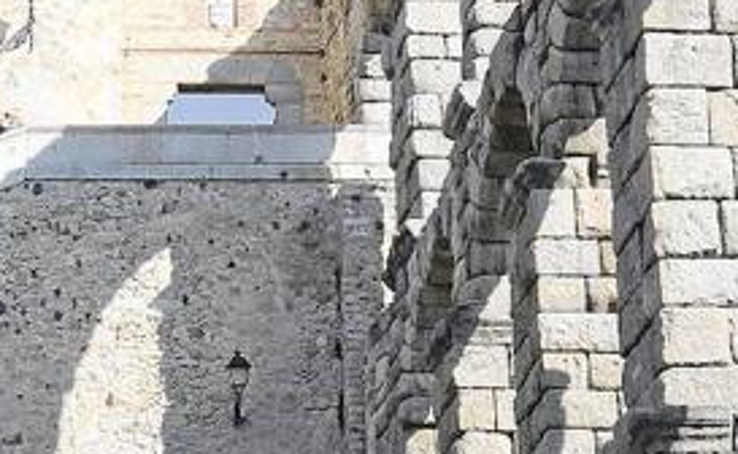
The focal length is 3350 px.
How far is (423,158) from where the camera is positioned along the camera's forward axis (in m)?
25.7

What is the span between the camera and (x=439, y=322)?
22599 millimetres

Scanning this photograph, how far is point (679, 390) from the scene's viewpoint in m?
14.9

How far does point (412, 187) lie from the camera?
25.9 metres

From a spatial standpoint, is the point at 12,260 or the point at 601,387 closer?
the point at 601,387

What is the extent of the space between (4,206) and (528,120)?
1142 cm

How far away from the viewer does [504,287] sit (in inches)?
848

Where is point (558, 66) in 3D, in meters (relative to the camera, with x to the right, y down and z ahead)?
(1.04, -0.88, 18.47)

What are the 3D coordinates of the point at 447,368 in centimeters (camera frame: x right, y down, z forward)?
(50, 91, 2155)

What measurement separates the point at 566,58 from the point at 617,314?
1.76 meters

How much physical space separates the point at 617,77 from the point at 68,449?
14.4 meters

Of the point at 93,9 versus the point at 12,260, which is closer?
the point at 12,260

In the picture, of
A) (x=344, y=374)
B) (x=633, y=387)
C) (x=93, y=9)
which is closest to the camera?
(x=633, y=387)

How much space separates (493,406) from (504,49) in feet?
8.38

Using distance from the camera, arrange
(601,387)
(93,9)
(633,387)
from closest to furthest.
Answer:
(633,387) < (601,387) < (93,9)

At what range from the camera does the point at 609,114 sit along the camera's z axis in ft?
52.8

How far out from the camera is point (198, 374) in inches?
1181

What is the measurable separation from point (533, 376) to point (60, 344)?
1219 cm

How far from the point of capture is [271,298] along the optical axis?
1198 inches

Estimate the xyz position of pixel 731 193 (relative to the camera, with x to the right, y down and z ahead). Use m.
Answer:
(1.63, -0.15, 15.24)

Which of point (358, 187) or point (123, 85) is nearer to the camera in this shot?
point (358, 187)

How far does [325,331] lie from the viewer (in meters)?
30.3

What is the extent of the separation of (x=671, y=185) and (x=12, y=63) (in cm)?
2579
